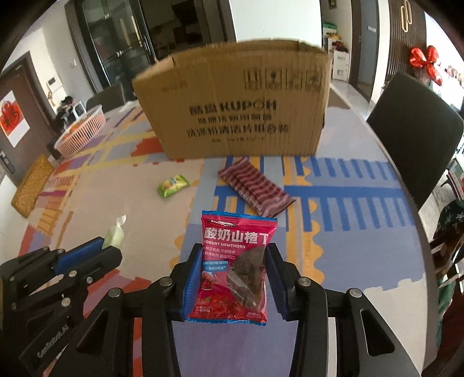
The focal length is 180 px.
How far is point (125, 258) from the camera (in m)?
0.19
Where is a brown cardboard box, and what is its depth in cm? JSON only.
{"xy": [253, 97], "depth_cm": 17.2}
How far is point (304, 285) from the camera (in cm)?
7.0
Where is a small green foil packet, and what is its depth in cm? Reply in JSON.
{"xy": [170, 186], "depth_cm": 22.6}
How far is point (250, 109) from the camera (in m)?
0.19
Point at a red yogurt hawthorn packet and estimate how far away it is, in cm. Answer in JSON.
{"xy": [231, 292], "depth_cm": 9.8}
